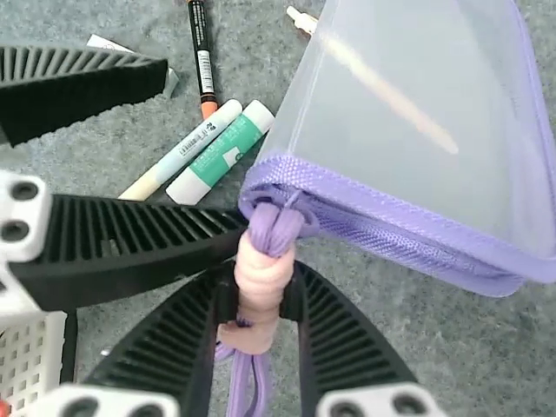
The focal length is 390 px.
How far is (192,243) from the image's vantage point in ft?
0.335

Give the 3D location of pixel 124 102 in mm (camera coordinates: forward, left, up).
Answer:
(144, 59, 39)

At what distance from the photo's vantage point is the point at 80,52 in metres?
0.134

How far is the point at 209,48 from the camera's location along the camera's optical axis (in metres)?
0.268

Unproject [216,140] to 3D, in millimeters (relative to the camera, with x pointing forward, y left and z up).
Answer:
(244, 44, 43)

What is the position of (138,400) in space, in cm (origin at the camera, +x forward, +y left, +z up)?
(7.2, 2.7, -3.5)

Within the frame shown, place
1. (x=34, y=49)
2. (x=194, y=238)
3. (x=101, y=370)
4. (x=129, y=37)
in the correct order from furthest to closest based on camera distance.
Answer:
(x=129, y=37)
(x=34, y=49)
(x=194, y=238)
(x=101, y=370)

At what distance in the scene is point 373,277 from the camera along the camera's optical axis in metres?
0.246

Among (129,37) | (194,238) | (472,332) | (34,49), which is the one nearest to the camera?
(194,238)

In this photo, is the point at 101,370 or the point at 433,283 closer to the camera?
the point at 101,370

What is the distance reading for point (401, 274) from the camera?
0.246 m

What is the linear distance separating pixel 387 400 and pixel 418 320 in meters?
0.183

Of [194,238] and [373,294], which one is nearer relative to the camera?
[194,238]

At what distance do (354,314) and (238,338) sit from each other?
0.137ft

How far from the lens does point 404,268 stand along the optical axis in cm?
24.7

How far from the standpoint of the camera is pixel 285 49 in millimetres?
266

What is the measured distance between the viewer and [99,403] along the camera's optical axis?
0.070 m

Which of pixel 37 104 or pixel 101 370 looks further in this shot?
pixel 37 104

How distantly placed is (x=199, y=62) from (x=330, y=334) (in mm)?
215

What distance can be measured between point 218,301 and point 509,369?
0.211 metres

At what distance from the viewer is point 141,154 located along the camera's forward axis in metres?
0.261

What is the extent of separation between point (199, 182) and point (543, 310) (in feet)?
0.738

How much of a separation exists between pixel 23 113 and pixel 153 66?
0.145 feet
